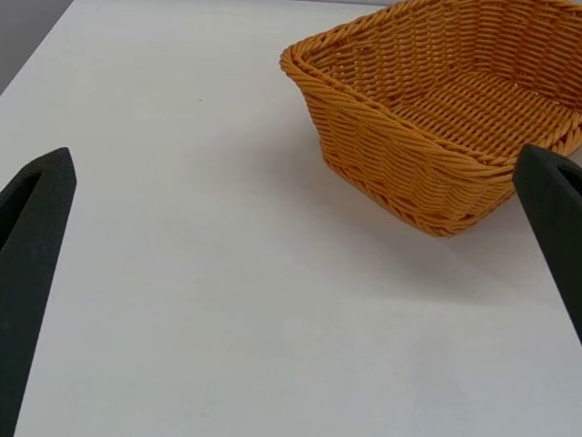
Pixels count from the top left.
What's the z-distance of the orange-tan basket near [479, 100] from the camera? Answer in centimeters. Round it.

54 cm

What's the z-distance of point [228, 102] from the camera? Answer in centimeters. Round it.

52 cm

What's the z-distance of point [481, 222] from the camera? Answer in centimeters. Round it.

43 cm

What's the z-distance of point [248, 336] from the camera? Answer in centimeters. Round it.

33 cm

